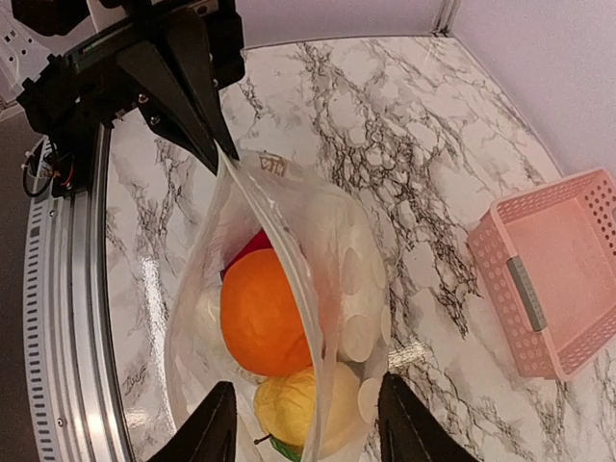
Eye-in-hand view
Q1. tool tip to the pink basket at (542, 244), distance please
(in millimetres) Digits only.
A1. 449

